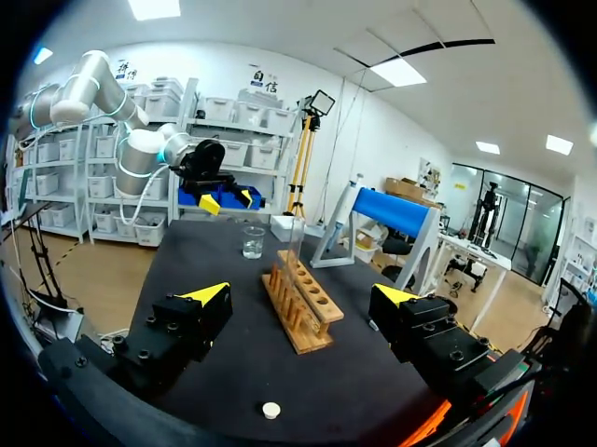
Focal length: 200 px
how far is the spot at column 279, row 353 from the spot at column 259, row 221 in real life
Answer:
~2.31 metres
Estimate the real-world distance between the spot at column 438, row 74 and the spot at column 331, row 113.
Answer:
~1.69 metres
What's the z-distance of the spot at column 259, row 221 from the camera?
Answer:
~2.52 metres
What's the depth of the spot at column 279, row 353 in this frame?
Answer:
~0.27 metres
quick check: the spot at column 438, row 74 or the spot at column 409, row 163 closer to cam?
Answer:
The spot at column 438, row 74
